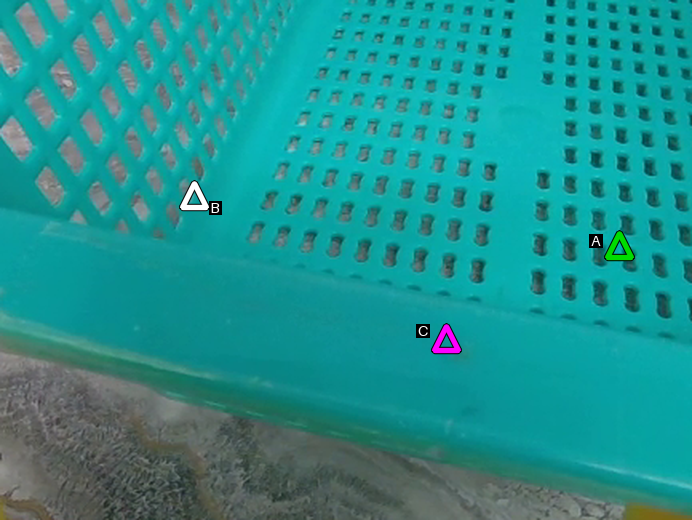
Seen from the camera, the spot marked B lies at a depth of 201 mm.
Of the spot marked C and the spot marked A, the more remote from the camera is the spot marked A.
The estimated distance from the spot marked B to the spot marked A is 136 mm.
